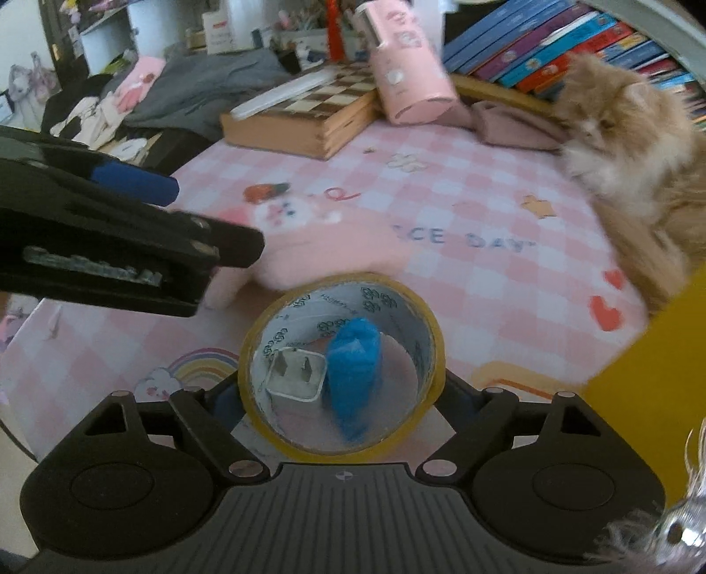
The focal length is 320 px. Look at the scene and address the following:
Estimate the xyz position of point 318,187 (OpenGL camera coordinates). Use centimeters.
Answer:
(-2.0, 9.6, -28.9)

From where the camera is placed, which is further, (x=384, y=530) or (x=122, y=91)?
(x=122, y=91)

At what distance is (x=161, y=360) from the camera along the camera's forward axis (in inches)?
7.38

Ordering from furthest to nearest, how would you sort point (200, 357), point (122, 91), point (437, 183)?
1. point (122, 91)
2. point (437, 183)
3. point (200, 357)

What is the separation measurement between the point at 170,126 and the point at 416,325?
429 millimetres

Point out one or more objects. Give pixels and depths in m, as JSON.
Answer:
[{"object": "glove", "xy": [318, 247], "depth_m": 0.166}, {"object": "white charger plug", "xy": [296, 373], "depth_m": 0.135}]

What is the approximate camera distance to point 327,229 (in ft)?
0.56

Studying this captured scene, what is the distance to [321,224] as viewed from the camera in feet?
0.56

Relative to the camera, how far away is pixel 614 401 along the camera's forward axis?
0.12 meters

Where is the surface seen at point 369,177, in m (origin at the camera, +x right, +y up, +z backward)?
(0.026, 0.110, -0.297)

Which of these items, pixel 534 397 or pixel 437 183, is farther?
pixel 437 183

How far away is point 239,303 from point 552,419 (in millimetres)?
190

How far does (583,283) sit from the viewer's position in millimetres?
210

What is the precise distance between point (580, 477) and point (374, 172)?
11.75 inches

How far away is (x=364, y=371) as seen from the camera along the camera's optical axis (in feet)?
0.44

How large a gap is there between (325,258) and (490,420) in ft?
0.38

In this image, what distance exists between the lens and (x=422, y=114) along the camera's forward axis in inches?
13.30

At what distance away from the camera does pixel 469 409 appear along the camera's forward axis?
0.09m
